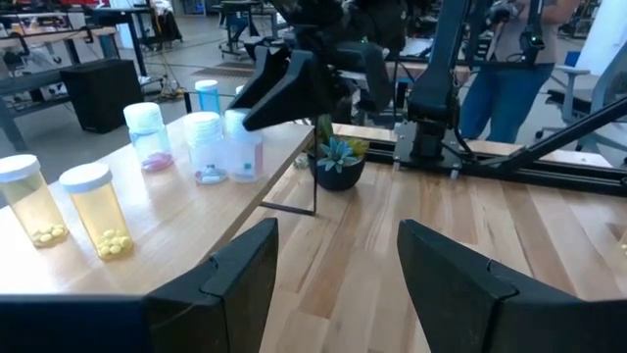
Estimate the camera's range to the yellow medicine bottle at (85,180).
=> 0.189 meters
